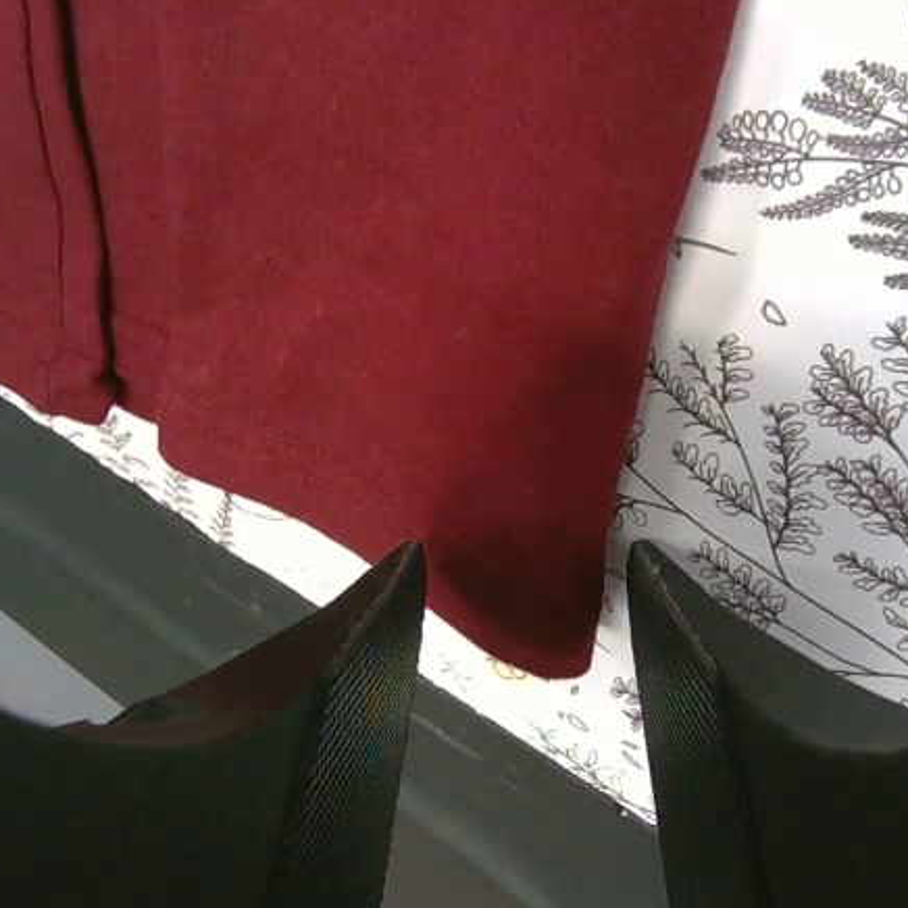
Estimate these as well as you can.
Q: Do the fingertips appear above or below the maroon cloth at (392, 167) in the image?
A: below
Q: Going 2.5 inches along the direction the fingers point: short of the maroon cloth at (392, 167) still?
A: no
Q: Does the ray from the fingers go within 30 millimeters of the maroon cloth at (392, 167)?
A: no
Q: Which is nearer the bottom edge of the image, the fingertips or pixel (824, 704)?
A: pixel (824, 704)
